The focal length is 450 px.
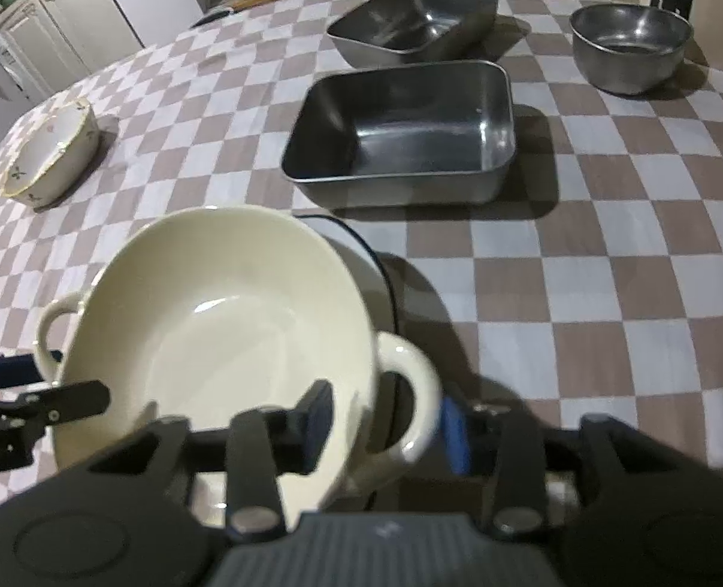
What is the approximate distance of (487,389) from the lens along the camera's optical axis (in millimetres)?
203

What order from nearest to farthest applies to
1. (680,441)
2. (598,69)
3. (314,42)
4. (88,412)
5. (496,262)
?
1. (680,441)
2. (88,412)
3. (496,262)
4. (598,69)
5. (314,42)

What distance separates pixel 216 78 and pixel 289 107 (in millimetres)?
135

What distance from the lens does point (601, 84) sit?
26.9 centimetres

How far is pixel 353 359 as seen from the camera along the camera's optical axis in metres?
0.16

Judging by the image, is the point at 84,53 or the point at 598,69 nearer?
the point at 598,69

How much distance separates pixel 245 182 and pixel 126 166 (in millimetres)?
164

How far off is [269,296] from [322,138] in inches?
4.65

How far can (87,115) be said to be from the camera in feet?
1.27

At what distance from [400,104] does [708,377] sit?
256mm

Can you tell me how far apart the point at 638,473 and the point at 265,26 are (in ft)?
1.78

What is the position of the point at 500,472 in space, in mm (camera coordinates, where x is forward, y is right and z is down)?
(68, 23, 30)

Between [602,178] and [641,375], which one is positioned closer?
[641,375]

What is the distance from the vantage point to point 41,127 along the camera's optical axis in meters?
0.43

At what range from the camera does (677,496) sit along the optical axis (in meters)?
0.05

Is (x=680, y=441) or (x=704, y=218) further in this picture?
(x=704, y=218)

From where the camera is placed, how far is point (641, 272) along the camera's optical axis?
8.13 inches

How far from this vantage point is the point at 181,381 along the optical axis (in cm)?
23.1

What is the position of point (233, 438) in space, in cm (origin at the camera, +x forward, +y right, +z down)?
(8.3, -2.6, 2.9)

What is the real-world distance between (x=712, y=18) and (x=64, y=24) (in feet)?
9.10

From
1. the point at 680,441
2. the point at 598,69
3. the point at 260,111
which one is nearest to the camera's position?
the point at 680,441

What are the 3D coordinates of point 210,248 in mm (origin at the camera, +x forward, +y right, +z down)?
(233, -82, -24)

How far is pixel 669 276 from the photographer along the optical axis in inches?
7.89
